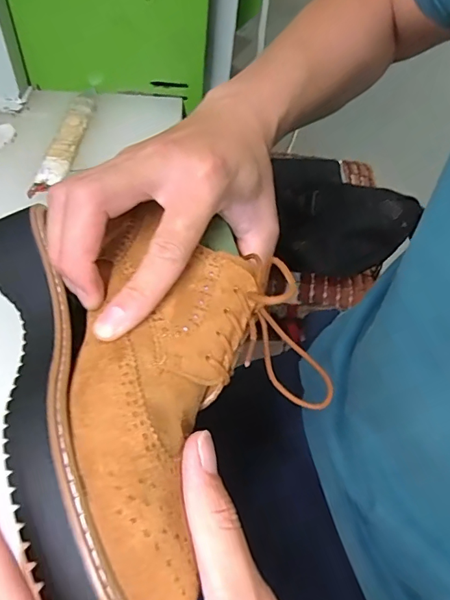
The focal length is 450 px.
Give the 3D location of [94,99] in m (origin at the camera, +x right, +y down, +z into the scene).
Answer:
(-0.142, -0.219, 0.477)

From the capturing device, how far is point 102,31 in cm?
48.5

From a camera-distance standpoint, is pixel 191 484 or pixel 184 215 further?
pixel 184 215

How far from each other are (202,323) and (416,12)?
0.31m

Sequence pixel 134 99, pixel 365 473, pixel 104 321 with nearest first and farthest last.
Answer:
pixel 104 321
pixel 365 473
pixel 134 99

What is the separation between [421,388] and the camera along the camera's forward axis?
27.0 centimetres

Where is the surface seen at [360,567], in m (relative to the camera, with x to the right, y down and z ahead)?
(0.092, 0.183, 0.325)

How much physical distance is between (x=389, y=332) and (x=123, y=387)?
0.551 feet

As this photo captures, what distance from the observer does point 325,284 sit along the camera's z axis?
2.174 ft

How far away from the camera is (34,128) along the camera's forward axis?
454 mm

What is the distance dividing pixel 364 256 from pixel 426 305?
35.8 cm

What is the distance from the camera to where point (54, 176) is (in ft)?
1.33

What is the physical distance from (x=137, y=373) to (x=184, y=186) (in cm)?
9.7

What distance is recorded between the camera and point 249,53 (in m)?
0.61

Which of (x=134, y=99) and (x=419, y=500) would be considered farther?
(x=134, y=99)

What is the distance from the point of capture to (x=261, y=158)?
0.897ft

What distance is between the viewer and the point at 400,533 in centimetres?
30.5

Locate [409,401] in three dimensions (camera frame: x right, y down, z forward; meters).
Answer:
(0.108, 0.059, 0.278)

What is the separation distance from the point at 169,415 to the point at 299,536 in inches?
7.82

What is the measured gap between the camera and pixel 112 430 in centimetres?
18.7

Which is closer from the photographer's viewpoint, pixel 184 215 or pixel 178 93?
pixel 184 215

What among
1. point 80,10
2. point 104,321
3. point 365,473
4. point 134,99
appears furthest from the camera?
point 134,99

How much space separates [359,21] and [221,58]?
196 mm
